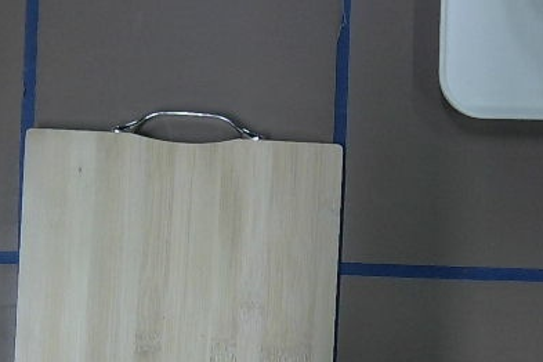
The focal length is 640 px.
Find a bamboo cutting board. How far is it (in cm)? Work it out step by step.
Position in the image: (178, 279)
Opposite edges: (17, 341), (331, 358)
Apparent size = sqrt((331 - 17)^2 + (358 - 341)^2) = 314 px
True size: about 24.1 cm
Distance from the camera = focal length * true size / apparent size = 640 * 24.1 / 314 = 49.1 cm
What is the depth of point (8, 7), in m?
0.497
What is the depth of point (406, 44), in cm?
49.7
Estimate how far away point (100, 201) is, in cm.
49.0
